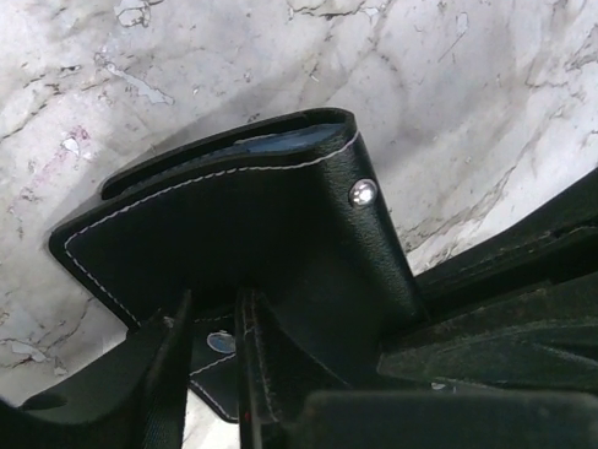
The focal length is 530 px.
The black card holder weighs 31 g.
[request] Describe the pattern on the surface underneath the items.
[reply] It has a whitish-grey marble pattern with dark veins and some worn patches.
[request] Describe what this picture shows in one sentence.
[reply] A black card holder or small wallet with pale stitching lies on a worn, marble-patterned surface, with dark gripper fingers in front of it.
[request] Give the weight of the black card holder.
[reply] 31 g
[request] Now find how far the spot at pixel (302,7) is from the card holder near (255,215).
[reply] They're about 7.1 cm apart.
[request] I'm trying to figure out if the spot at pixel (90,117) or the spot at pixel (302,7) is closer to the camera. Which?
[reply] The spot at pixel (90,117).
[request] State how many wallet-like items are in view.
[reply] There is one wallet-like item.
